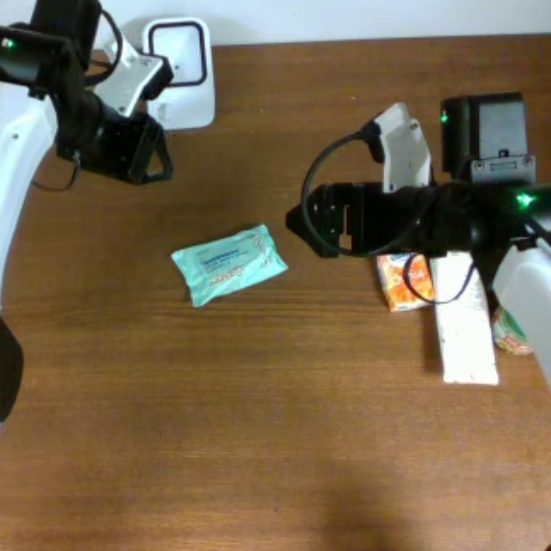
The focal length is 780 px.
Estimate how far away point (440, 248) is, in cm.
66.2
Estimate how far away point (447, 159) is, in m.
0.633
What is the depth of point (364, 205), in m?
0.684
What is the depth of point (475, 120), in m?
0.600
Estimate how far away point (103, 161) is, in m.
0.760
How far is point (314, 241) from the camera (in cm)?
72.3
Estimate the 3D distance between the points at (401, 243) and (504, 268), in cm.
15.5
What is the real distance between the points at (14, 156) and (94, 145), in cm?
17.1
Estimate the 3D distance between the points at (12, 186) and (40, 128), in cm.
5.4
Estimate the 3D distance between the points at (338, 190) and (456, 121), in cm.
11.7
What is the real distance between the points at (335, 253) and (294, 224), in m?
0.070
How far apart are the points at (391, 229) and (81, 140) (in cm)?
29.2
